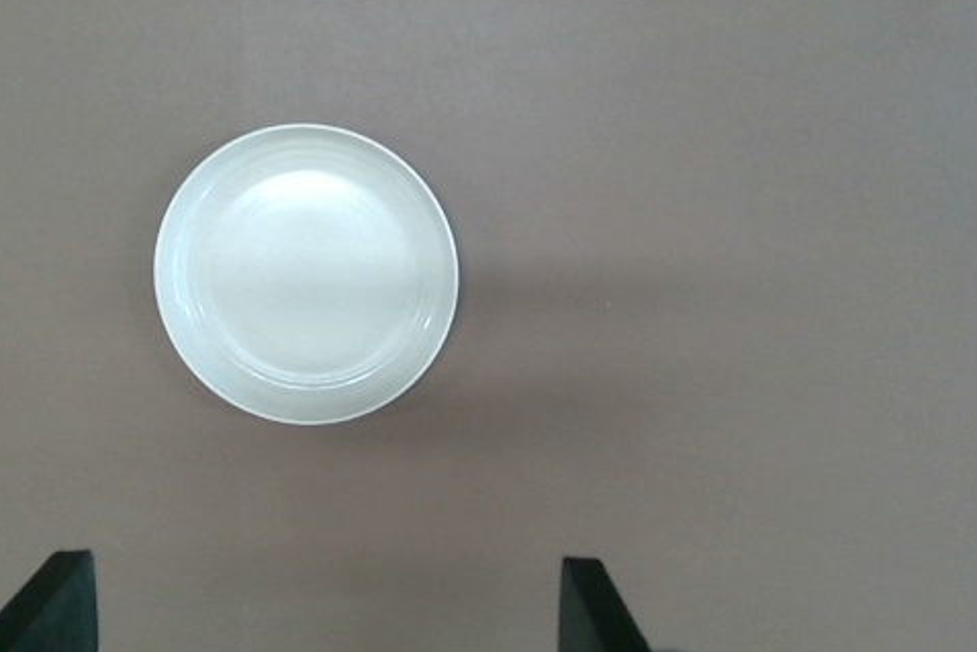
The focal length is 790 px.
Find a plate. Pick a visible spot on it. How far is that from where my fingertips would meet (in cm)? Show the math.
Where the fingertips would meet: at (335, 573), depth ≈ 16.4 cm
Plate: at (307, 262), depth ≈ 53.2 cm
Ahead = object depth − fingertip depth = 53.2 − 16.4 = 36.8 cm
Right of the fingertips ≈ -4.3 cm
Down from the fingertips ≈ -7.5 cm
Distance = √(ahead² + right² + down²) = √(36.8² + (-4.3)² + (-7.5)²) = 37.8 cm
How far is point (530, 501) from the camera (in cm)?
55.9
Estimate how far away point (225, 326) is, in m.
0.539
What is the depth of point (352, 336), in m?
0.537
